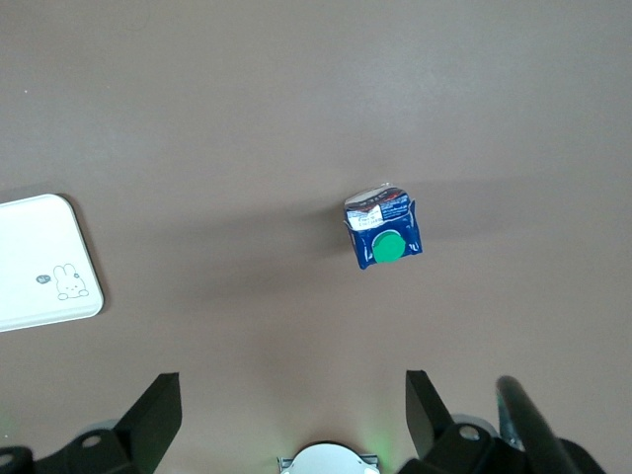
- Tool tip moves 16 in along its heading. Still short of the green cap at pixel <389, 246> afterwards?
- No
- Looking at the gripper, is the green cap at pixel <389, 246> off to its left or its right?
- Going by the photo, right.
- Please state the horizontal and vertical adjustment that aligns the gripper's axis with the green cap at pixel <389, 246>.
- Move 3.4 in right and 1.0 in up.
